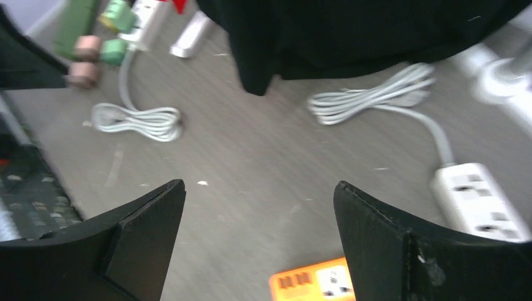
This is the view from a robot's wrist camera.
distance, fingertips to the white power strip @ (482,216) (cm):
30.7
